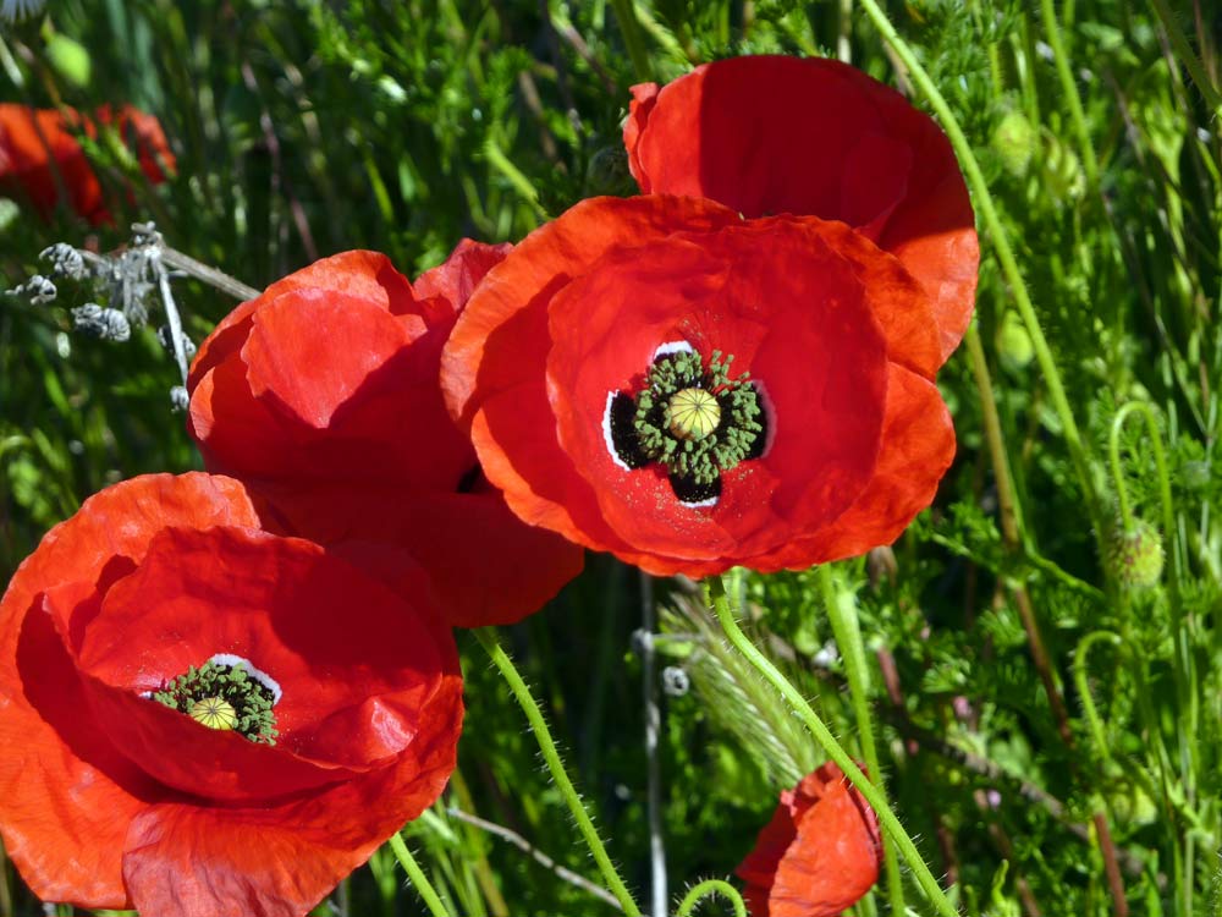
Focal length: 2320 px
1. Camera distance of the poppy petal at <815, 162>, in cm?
Looks like 36.0 cm.
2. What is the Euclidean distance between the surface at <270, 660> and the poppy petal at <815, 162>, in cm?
Close to 11.3 cm.
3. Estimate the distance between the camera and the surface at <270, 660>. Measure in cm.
The camera is 34.2 cm from the surface at <270, 660>.
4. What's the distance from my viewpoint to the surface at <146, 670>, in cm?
About 34.0 cm from the camera.
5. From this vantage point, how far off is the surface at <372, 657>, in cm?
32.9 cm from the camera.
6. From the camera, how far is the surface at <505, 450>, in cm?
The surface at <505, 450> sits about 31.0 cm away.
